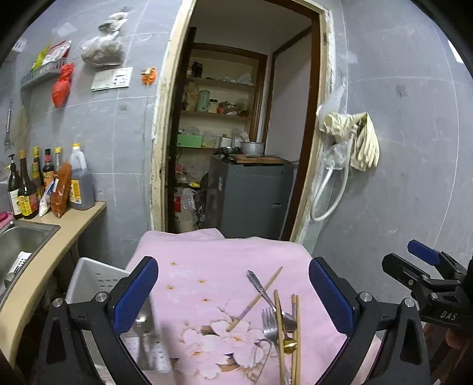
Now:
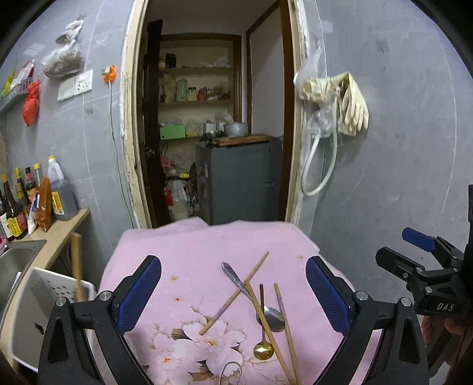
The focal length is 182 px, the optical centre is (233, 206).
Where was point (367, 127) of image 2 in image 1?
[377, 164]
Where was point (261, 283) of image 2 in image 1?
[275, 289]
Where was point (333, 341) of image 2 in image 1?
[337, 341]
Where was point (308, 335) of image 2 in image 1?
[316, 336]
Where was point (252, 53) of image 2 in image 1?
[276, 75]
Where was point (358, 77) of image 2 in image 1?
[375, 117]
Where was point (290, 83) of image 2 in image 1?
[312, 114]
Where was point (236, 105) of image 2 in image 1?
[253, 124]
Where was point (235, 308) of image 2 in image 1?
[256, 310]
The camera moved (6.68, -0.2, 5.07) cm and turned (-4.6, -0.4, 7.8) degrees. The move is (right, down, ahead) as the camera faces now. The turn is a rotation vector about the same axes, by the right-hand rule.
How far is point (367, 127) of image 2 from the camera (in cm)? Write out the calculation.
In image 1: (377, 164)
Lens distortion: too large to triangulate
Depth by eye ≈ 47.8 cm
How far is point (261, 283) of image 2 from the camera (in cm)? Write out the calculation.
In image 1: (275, 289)
Lens distortion: too large to triangulate
Depth by eye ≈ 31.1 cm
